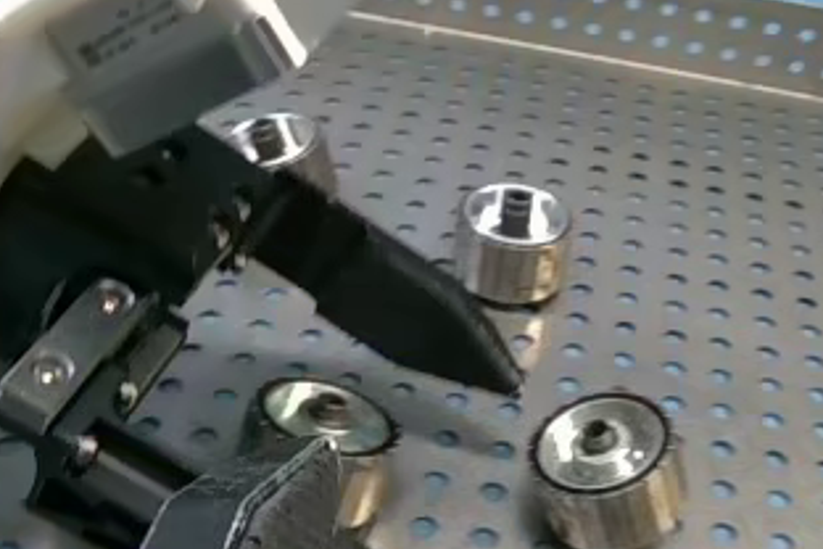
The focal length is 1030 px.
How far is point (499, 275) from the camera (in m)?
0.31
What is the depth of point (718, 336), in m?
0.32
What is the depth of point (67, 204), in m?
0.19
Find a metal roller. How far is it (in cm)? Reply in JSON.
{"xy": [605, 457], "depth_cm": 24.5}
